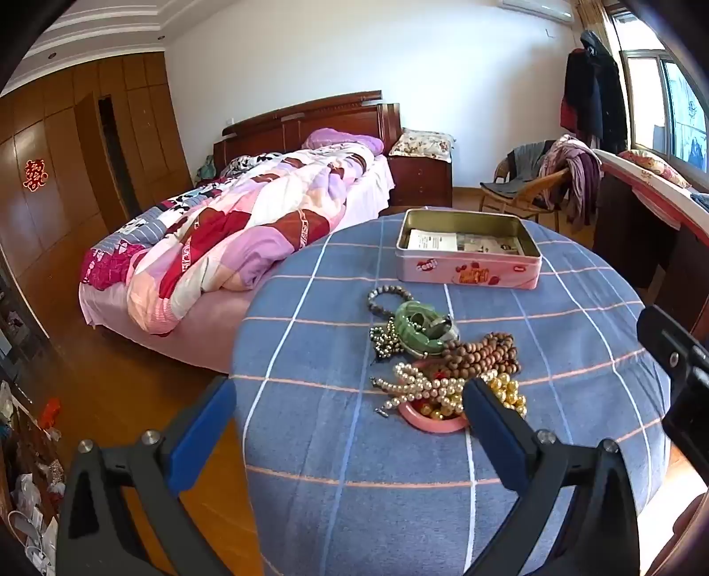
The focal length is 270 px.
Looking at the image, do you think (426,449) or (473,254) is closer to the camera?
(426,449)

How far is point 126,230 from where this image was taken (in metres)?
1.154

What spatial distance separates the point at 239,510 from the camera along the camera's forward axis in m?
0.625

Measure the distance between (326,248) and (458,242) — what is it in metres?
0.219

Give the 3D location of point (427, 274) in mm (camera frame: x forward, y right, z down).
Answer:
(337, 104, -36)

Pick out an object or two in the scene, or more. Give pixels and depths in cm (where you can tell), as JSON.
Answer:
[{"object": "open pink rectangular biscuit tin", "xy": [470, 253]}, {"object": "blue checked cloth", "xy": [576, 355], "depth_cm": 20.3}, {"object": "pink bangle", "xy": [439, 423]}, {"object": "green jade-like bangle", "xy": [421, 326]}]

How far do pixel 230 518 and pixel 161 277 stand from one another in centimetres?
82.8

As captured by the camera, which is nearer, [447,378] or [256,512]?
[256,512]

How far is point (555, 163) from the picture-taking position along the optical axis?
82.4 cm

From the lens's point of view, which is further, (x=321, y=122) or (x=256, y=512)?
(x=321, y=122)

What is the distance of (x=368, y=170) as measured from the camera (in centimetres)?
163.0

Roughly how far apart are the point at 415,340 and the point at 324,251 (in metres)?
0.244

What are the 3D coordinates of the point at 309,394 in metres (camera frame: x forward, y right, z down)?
(0.230, -0.032, 0.082)

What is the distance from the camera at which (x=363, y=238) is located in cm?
45.6

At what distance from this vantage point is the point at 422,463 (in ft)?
0.541

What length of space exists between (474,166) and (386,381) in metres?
2.554

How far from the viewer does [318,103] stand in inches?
79.49

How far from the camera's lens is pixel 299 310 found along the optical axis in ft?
1.079
